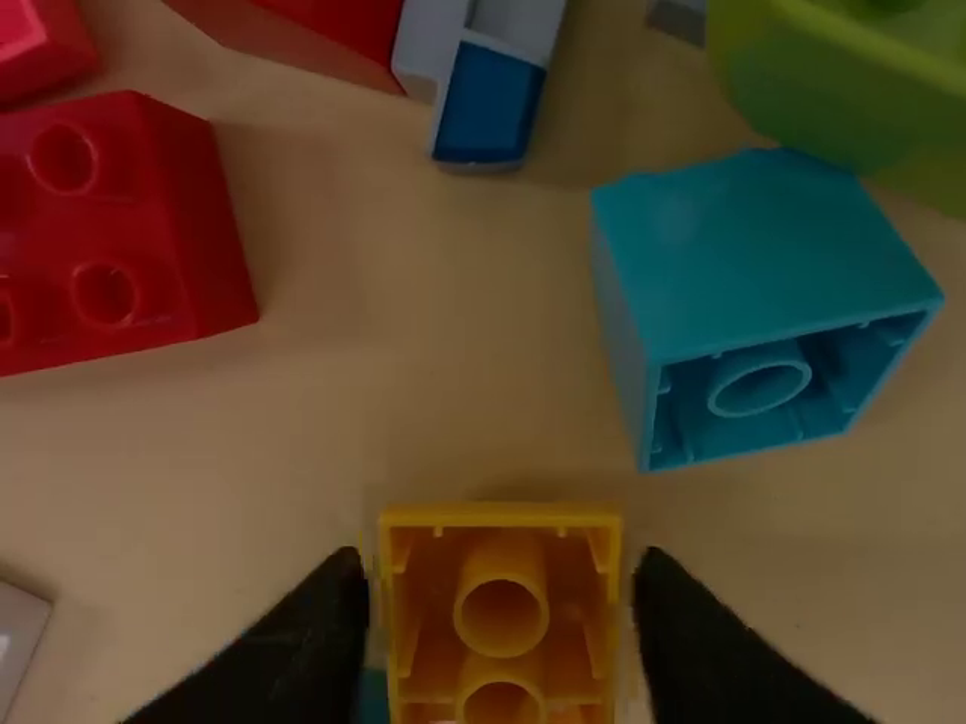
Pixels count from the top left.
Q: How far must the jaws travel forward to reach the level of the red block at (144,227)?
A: around 0.008 metres
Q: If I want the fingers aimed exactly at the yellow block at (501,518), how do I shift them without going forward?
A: right by 0.000 metres and up by 0.019 metres
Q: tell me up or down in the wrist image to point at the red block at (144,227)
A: up
